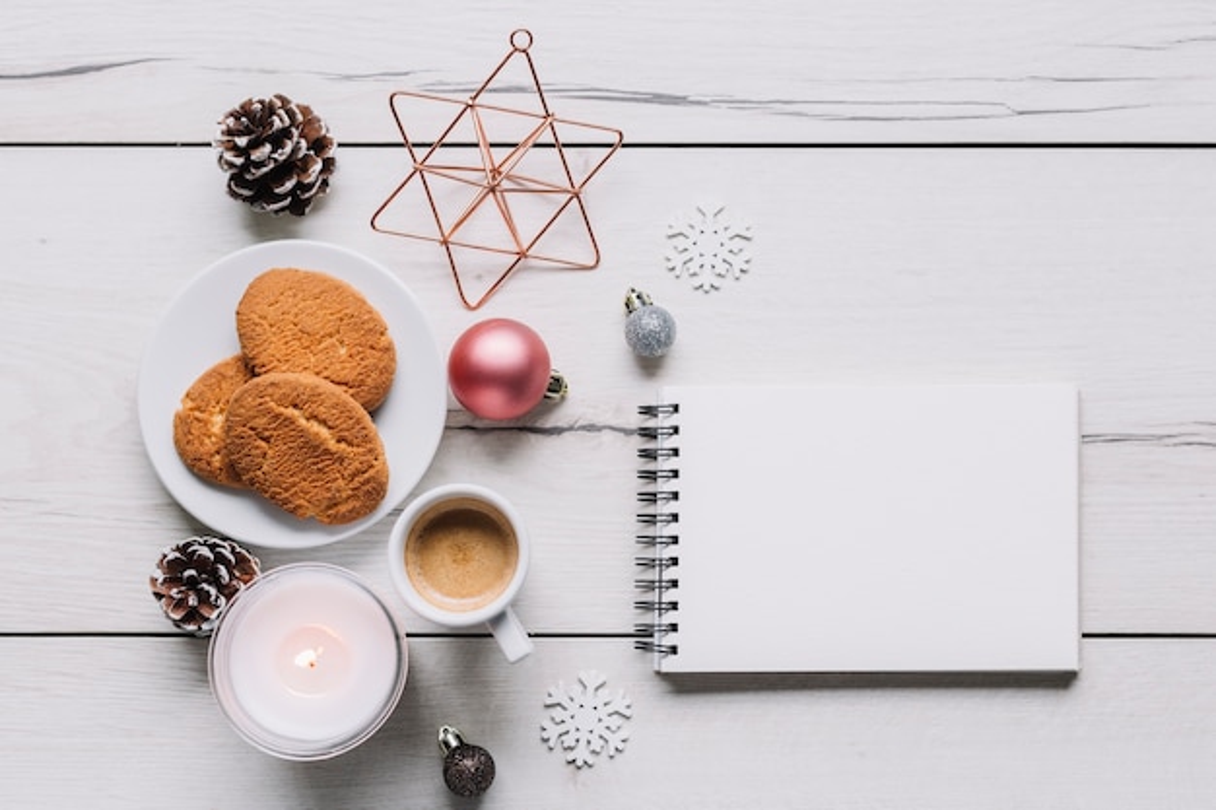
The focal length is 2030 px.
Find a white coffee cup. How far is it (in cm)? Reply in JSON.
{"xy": [463, 562], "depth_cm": 96.6}
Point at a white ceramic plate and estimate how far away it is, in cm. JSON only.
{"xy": [216, 340], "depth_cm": 97.6}
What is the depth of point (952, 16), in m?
1.005
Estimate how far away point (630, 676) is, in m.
0.996
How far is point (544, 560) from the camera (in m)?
0.996
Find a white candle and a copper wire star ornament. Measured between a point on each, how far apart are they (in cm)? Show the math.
White candle: pixel (307, 661), depth ≈ 96.0 cm
Copper wire star ornament: pixel (498, 181), depth ≈ 98.1 cm
Difference across the image ≈ 24.6 cm
Depth difference = 98.1 − 96.0 = 2.1 cm
Straight-line distance = √(difference across the image² + depth difference²) = √(24.6² + 2.1²) = 24.7 cm
